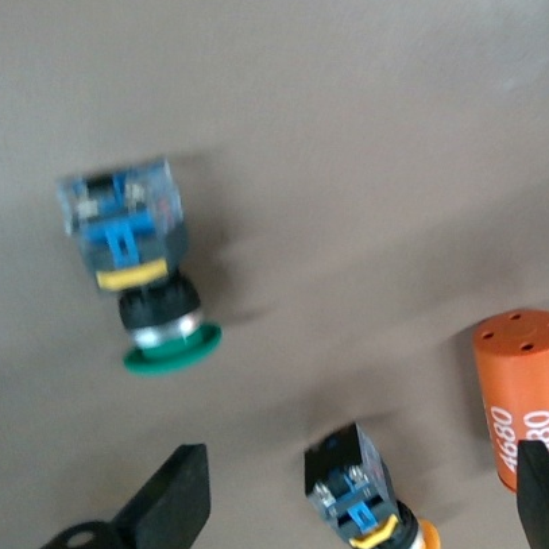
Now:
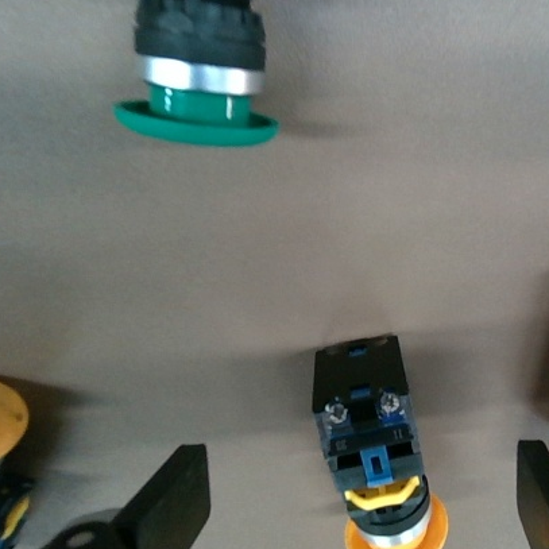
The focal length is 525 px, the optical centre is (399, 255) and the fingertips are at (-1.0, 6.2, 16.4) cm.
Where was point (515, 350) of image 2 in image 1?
[443, 402]
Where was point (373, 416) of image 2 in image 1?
[346, 485]
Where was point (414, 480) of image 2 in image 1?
[392, 518]
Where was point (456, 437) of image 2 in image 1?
[431, 475]
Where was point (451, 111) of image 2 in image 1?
[333, 268]
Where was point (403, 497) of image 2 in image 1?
[388, 531]
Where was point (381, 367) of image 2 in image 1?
[344, 449]
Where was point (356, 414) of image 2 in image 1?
[334, 488]
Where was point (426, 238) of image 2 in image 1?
[349, 352]
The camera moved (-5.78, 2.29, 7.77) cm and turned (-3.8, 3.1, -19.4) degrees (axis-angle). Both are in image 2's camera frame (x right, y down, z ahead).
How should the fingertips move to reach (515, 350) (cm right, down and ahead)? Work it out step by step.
Match in image 1: (443, 402)
Lens distortion: small
With the camera's turn undone = (443, 402) rotated by (3.8, -3.1, 19.4) degrees = (370, 367)
Shift in x = 370 - 515 = -145 px
Pixels from centre = 370 - 399 = -29 px
Depth = (focal length * move right - pixels from centre * move ahead) / shift = (525 * (-5.78) - (-29) * 7.77) / (-145) = (-3034.5 - (-225.33)) / (-145) = -2809.17 / (-145) = 19.4 cm
Right of the camera = (x - centre x) * depth / focal length = (515 - 399) * 19.4 / 525 = 4.3 cm
Down from the camera = (y - centre y) * depth / focal length = (350 - 255) * 19.4 / 525 = 3.5 cm
From the fingertips = (right, down, depth) - fingertips = (4.3, 3.5, 19.4) - (-1.0, 6.2, 16.4) = (5.3, -2.7, 3.0) cm
Would the fingertips close on that exact spot? no
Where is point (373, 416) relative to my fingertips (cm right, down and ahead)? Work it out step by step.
Match in image 1: (346, 485)
Lens distortion: small
With the camera's turn undone = (346, 485) rotated by (3.8, -3.1, 19.4) degrees = (252, 413)
Shift in x = 252 - 373 = -121 px
Pixels from centre = 252 - 399 = -147 px
Depth = (focal length * move right - pixels from centre * move ahead) / shift = (525 * (-5.78) - (-147) * 7.77) / (-121) = (-3034.5 - (-1142.19)) / (-121) = -1892.31 / (-121) = 15.6 cm
Right of the camera = (x - centre x) * depth / focal length = (373 - 399) * 15.6 / 525 = -0.8 cm
Down from the camera = (y - centre y) * depth / focal length = (416 - 255) * 15.6 / 525 = 4.8 cm
From the fingertips = (right, down, depth) - fingertips = (-0.8, 4.8, 15.6) - (-1.0, 6.2, 16.4) = (0.2, -1.4, -0.8) cm
Would the fingertips close on that exact spot? maybe
